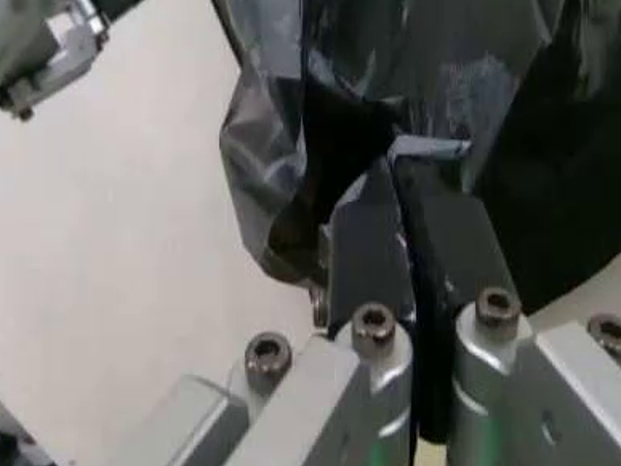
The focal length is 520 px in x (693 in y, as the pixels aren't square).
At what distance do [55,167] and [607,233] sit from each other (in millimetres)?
519

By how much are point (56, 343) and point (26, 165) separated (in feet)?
0.647

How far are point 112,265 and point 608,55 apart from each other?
0.502m

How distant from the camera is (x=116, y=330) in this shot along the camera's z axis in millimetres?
637

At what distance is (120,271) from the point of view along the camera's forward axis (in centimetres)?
59.0

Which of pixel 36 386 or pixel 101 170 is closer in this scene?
pixel 101 170

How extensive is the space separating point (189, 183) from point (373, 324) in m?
0.438

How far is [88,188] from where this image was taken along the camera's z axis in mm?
551

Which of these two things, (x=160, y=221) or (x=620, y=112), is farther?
(x=160, y=221)

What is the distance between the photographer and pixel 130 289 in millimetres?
598

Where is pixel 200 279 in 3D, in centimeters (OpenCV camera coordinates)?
(-11.3, 3.5, 55.8)

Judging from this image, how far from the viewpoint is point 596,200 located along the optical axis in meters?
0.366

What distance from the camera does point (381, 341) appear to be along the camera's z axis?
3.48 inches

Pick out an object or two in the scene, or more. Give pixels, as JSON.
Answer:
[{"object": "film", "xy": [383, 144]}]

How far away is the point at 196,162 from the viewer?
49.6 centimetres

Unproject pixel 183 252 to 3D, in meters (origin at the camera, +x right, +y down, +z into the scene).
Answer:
(-0.130, 0.014, 0.549)

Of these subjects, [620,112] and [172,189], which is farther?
[172,189]

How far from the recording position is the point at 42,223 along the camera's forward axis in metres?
0.597
